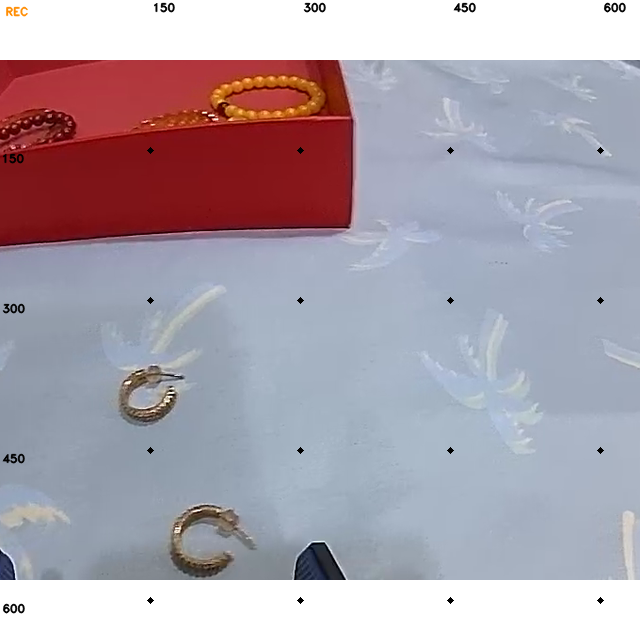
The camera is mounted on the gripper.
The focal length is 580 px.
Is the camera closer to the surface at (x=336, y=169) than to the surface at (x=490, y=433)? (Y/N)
N

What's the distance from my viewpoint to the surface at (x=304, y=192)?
Approx. 22.2 cm

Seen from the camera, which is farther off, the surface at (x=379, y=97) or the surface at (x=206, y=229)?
The surface at (x=379, y=97)

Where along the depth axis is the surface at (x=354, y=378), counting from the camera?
Approx. 17.7 cm

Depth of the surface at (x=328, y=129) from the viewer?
Approx. 20.3 cm

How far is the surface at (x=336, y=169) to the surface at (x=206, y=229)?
Approx. 5.9 cm

